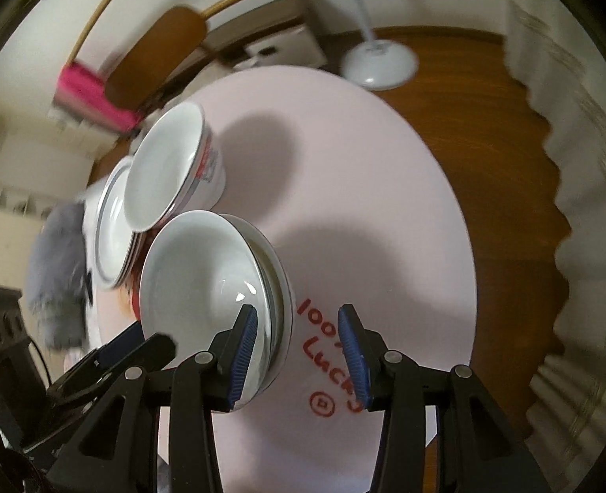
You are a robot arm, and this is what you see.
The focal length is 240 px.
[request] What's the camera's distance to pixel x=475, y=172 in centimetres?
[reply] 69.9 centimetres, roughly.
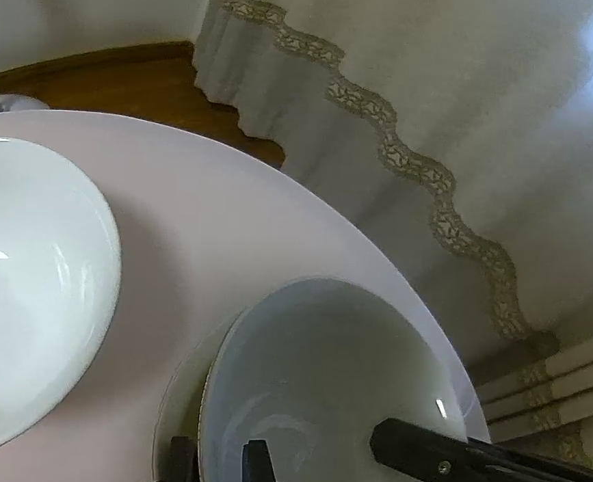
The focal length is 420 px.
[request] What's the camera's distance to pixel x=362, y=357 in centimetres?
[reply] 16.1 centimetres, roughly.
